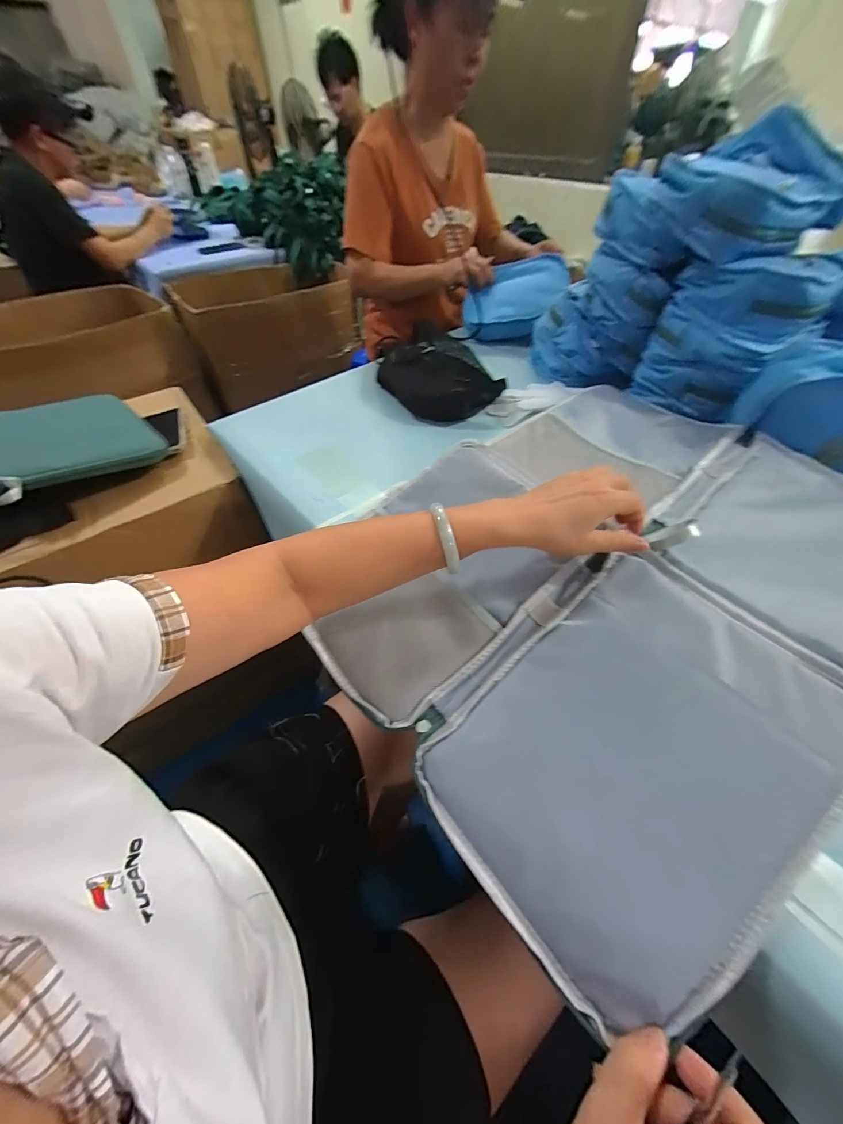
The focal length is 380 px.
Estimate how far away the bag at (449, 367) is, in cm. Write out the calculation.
Opposite edges: (388, 341), (472, 417)
Actual size ~ 21.0 cm
Size in pixels = sqrt((472 - 388)**2 + (417 - 341)**2) = 113 px
Depth = focal length * actual size / size in pixels = 380 * 21.0 / 113 = 70.6 cm
